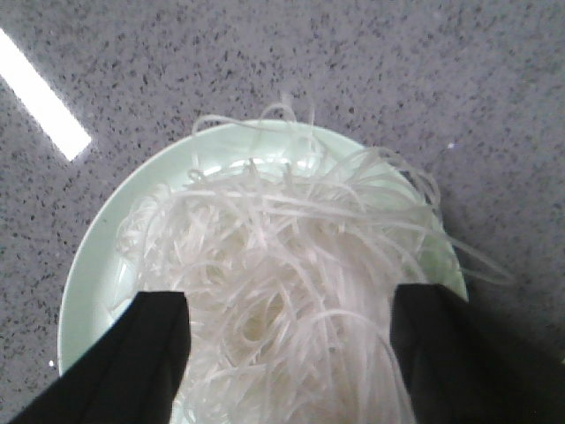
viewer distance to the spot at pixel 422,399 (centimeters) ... 8.6
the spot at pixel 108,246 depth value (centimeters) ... 21.2
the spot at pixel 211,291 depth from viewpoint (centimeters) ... 18.7
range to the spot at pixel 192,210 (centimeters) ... 21.3
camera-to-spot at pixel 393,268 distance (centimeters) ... 17.9
